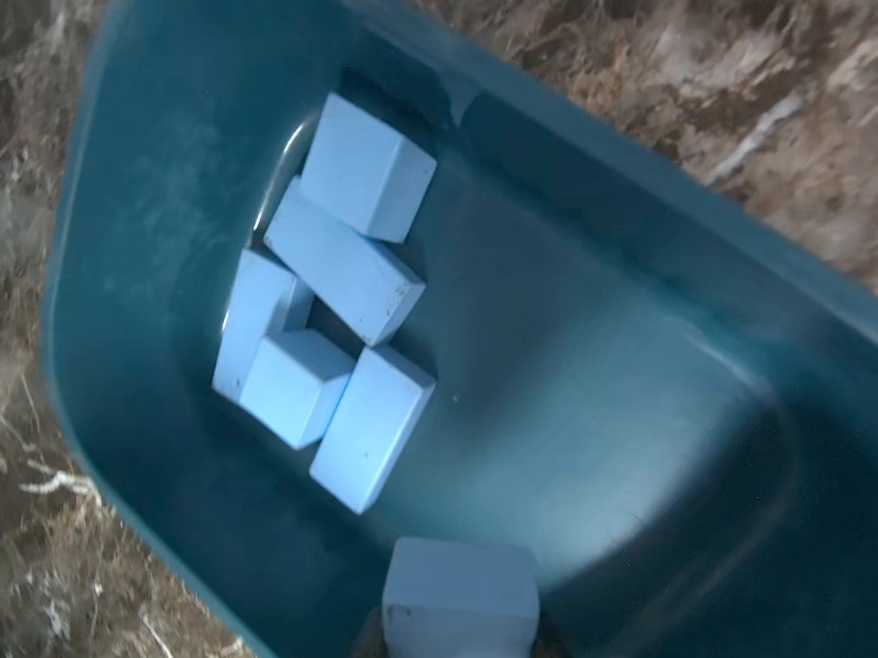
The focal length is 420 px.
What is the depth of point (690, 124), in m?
0.129
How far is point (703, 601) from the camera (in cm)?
14.4
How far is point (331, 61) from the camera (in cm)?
13.2
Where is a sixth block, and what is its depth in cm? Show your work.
Pixel: (458, 577)
Opposite edges: (384, 639), (537, 639)
Span in pixels = 537 - 384 = 153 px
True span ≈ 2.9 cm
Distance from the camera = focal length * true span / span in pixels = 420 * 2.9 / 153 = 8.0 cm
